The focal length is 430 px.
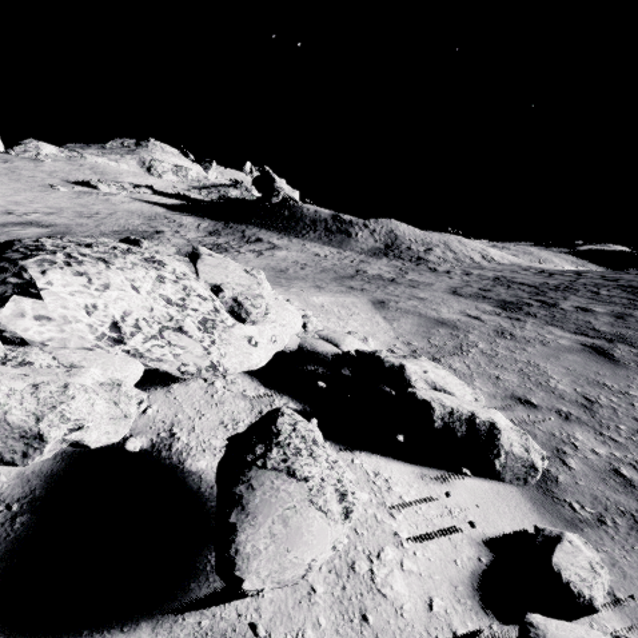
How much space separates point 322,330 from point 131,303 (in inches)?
94.1

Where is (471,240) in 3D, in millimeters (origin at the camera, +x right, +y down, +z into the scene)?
(13639, -6954, 37101)

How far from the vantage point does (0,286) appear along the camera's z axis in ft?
7.11

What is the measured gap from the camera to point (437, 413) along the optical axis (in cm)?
327

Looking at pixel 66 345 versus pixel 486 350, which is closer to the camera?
pixel 66 345

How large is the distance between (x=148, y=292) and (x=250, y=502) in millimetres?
1476

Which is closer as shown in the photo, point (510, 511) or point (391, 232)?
point (510, 511)

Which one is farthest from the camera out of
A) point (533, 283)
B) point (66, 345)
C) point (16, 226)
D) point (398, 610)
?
point (16, 226)

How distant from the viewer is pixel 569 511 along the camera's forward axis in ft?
10.0

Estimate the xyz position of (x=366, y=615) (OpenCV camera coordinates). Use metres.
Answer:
(0.22, 1.35, 1.95)

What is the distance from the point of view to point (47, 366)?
2.03 m

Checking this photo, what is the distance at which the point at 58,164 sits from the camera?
41.0m

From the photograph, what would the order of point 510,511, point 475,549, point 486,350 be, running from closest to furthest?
point 475,549
point 510,511
point 486,350

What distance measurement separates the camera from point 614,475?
350cm

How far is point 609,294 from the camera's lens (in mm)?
12690

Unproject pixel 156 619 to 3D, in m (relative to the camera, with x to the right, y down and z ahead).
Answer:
(-0.65, 1.22, 1.79)

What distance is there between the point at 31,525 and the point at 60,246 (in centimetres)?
157

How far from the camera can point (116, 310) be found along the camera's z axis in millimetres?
2491

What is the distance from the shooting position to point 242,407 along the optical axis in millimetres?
3304

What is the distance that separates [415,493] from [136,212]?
3303 cm

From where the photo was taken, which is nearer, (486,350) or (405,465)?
(405,465)

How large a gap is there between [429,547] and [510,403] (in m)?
2.83

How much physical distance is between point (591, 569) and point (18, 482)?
309 cm
